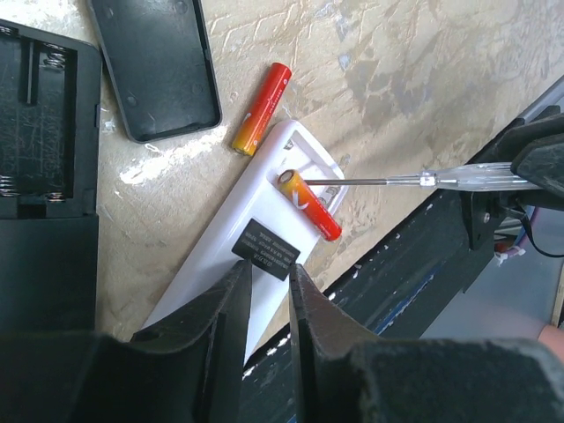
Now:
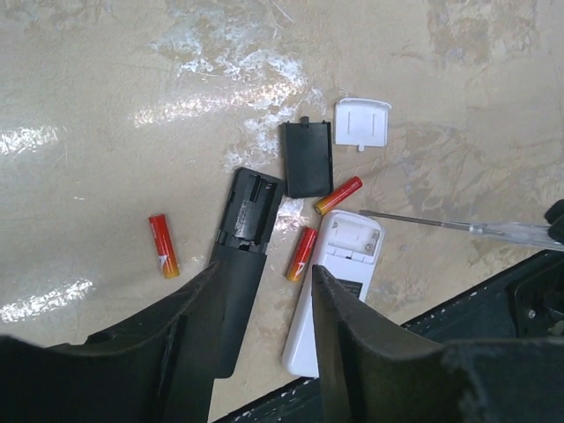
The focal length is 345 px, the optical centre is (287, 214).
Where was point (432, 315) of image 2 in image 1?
[385, 246]
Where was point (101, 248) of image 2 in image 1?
out of view
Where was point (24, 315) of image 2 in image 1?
out of view
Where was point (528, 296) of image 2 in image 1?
[482, 197]
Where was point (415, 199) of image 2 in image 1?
[356, 80]
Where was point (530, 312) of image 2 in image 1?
[485, 216]
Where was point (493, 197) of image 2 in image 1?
[448, 73]
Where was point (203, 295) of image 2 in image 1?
on the gripper
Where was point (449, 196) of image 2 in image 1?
[400, 74]
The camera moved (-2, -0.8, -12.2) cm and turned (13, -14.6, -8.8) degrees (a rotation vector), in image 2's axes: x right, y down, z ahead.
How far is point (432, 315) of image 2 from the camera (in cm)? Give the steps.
Match in image 1: (385, 246)
Lens distortion: small
With the camera's turn undone = (385, 246) rotated by (-13, 14.6, 8.8) degrees = (485, 362)
Parallax in x = 485 - 432 = 53 px
Pixels from centre = 485 - 287 = 198 px
Depth = (focal length × move right - pixels from centre × move ahead) / parallax = (345 × (-2) - 198 × (-12.2)) / 53 = (-690 - (-2415.6)) / 53 = 1725.6 / 53 = 32.6 cm
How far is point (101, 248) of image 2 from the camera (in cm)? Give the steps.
Match in image 1: out of view, so can't triangulate
Depth ≈ 21.8 cm
